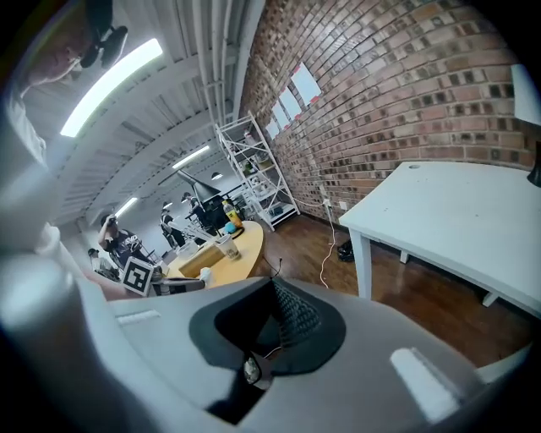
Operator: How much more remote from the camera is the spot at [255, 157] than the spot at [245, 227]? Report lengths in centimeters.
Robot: I'd say 143 cm.
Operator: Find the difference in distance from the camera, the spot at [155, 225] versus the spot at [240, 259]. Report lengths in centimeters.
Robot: Roughly 316 cm farther from the camera.
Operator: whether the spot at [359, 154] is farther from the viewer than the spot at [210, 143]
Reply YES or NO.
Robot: NO
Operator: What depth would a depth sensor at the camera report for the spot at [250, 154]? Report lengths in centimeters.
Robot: About 214 cm.
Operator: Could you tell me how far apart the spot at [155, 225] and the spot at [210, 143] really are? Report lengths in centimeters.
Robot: Roughly 358 cm.
